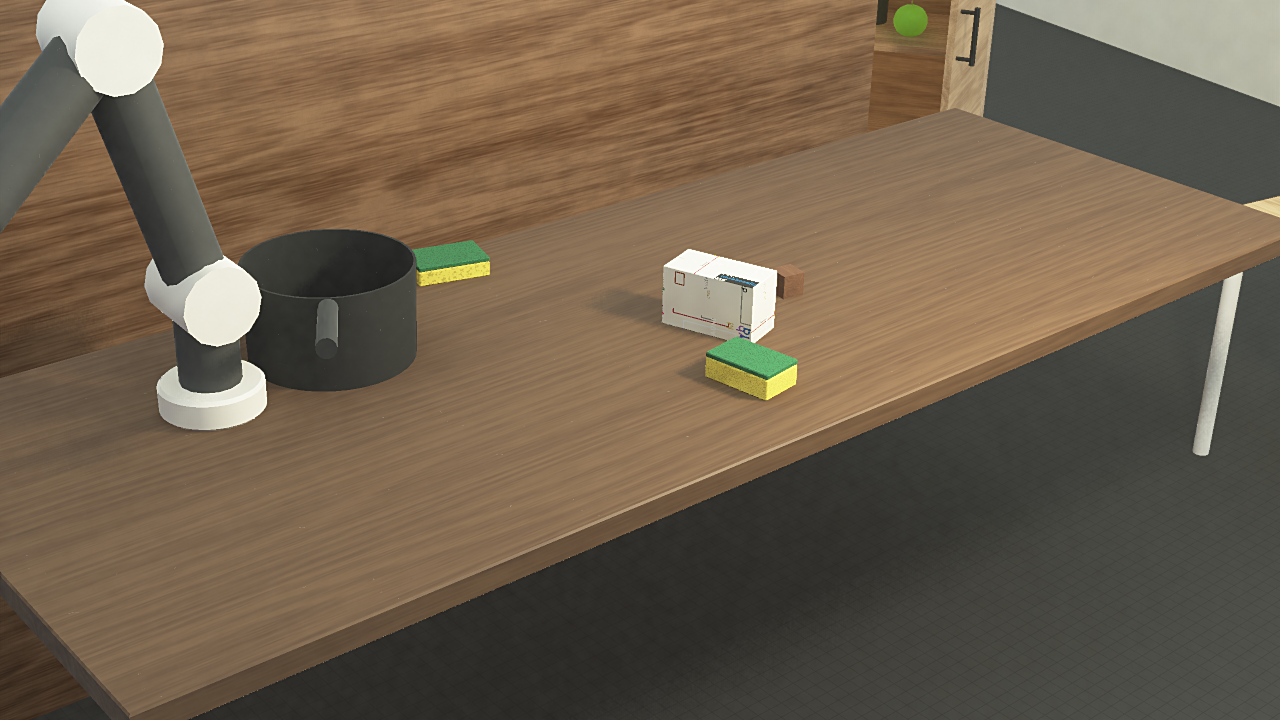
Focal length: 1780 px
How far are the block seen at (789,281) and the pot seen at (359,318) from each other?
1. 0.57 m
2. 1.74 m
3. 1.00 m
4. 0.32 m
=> 1. 0.57 m
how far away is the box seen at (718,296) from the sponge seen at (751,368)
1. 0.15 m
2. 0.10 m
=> 1. 0.15 m
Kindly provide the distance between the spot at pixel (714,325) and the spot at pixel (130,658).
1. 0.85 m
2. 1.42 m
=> 1. 0.85 m
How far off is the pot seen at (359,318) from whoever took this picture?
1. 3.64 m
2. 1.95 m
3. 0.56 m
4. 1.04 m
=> 2. 1.95 m
